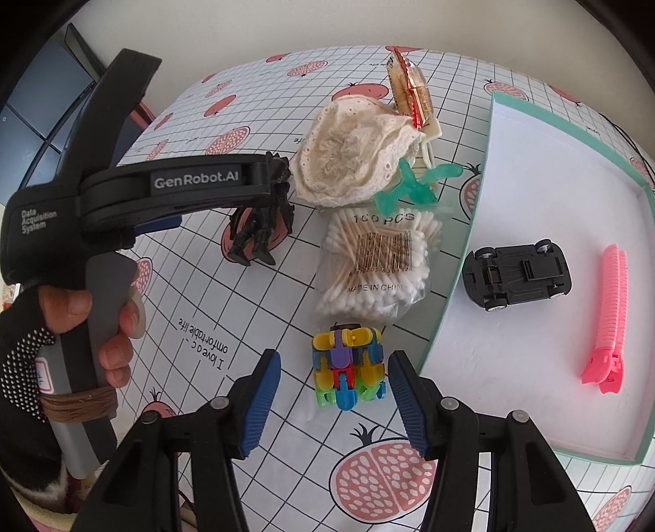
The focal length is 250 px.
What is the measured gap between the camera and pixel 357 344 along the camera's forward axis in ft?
0.38

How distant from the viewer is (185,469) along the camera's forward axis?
14.6 centimetres

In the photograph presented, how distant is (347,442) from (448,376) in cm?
7.1

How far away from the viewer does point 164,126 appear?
0.42m

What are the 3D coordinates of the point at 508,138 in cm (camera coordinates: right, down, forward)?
(16.6, -14.1, 16.3)

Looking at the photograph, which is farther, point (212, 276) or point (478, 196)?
point (212, 276)

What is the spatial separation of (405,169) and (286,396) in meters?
0.16

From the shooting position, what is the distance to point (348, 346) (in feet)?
0.38

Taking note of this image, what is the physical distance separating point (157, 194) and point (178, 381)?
0.550ft

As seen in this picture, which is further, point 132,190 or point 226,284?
point 226,284

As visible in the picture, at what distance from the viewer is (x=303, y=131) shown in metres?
0.23

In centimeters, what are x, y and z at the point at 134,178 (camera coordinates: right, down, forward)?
(-6.9, -3.8, 6.2)

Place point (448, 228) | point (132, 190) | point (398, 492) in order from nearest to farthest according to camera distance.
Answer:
1. point (132, 190)
2. point (398, 492)
3. point (448, 228)

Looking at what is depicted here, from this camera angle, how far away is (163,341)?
0.632 feet

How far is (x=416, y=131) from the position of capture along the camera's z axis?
11.6 centimetres

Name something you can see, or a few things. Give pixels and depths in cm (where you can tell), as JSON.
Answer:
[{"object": "pink hair clip", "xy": [610, 319]}, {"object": "black toy car", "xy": [517, 272], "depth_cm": 11.0}, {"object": "green plastic toy", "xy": [414, 186], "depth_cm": 14.3}, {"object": "multicoloured block toy", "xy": [348, 368], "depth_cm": 11.1}, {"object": "cream lace cloth", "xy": [352, 158]}, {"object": "yellow snack packet", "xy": [412, 88], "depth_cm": 10.8}]

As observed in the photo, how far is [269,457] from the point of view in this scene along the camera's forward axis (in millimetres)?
138

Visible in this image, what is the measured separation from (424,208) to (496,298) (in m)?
0.08
